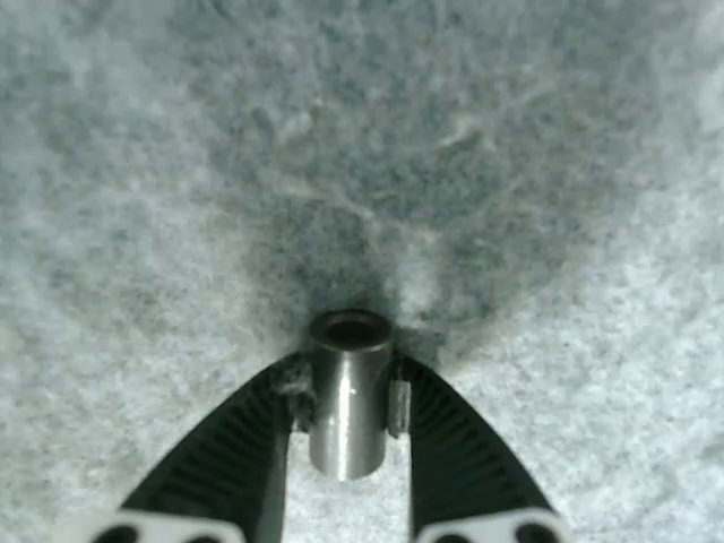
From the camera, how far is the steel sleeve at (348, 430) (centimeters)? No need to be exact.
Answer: About 11 centimeters.
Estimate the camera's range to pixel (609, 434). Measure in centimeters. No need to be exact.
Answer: About 15 centimeters.
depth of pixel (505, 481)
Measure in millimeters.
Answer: About 88 millimeters.
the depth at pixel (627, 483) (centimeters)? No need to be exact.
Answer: About 16 centimeters.
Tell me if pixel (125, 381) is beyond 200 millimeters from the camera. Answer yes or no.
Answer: No.
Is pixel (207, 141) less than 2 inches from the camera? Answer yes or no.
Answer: No.
